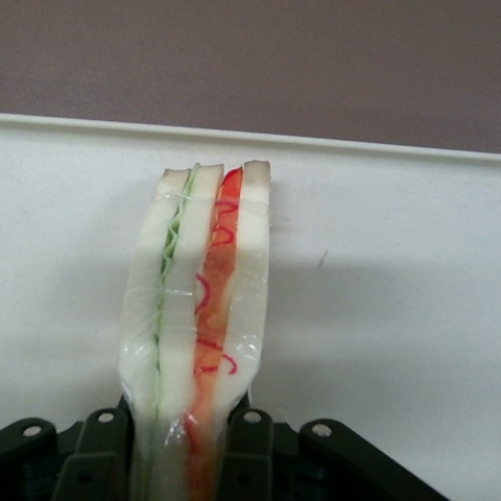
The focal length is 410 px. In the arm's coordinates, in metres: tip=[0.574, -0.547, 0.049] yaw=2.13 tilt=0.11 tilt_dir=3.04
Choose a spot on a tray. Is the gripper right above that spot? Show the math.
Tray: at (10, 270)
Spot straight below the gripper: (192, 385)
Error right in the image ≈ -0.087 m
Error up in the image ≈ 0.044 m
Image right, in the arm's axes = (cos(yaw), sin(yaw)) = (cos(2.13), sin(2.13)) = (-0.531, 0.848)
Image up, in the arm's axes = (-sin(yaw), cos(yaw)) = (-0.848, -0.531)
Move = error right · image right + error up · image up = -0.087 · (-0.531, 0.848) + 0.044 · (-0.848, -0.531) = (0.009, -0.097) m
New position = tip + move = (0.574, -0.547) + (0.009, -0.097) = (0.583, -0.644) m
Distance to move = √(0.009² + (-0.097)²) = 0.097 m
Lined up (within 0.02 m)? 0.097 ≥ 0.02, so no
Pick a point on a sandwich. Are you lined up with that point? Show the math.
Sandwich: at (198, 312)
Spot straight below the gripper: (192, 385)
Error right in the image ≈ 0.003 m
Error up in the image ≈ 0.038 m
Image right, in the arm's axes = (cos(yaw), sin(yaw)) = (cos(2.13), sin(2.13)) = (-0.531, 0.848)
Image up, in the arm's axes = (-sin(yaw), cos(yaw)) = (-0.848, -0.531)
Move = error right · image right + error up · image up = 0.003 · (-0.531, 0.848) + 0.038 · (-0.848, -0.531) = (-0.034, -0.018) m
New position = tip + move = (0.574, -0.547) + (-0.034, -0.018) = (0.540, -0.565) m
Distance to move = √((-0.034)² + (-0.018)²) = 0.038 m
Lined up (within 0.02 m)? 0.038 ≥ 0.02, so no
